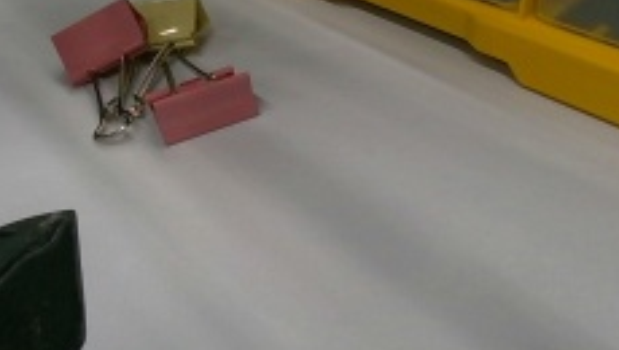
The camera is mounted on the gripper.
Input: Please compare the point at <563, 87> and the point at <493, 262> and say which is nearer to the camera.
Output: The point at <493, 262>
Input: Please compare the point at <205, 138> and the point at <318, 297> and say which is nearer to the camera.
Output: The point at <318, 297>
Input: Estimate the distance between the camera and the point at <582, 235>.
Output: 19.3 cm
